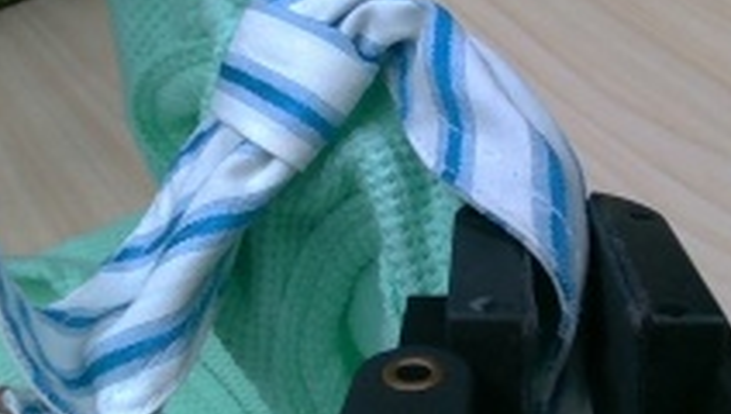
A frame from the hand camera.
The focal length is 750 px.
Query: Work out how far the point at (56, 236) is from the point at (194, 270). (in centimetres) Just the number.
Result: 18
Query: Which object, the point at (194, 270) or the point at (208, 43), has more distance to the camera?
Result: point at (208, 43)
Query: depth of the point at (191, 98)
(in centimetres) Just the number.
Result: 13
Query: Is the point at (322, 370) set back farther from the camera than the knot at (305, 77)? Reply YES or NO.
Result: YES
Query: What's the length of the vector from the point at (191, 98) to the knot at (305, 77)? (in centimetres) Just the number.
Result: 4
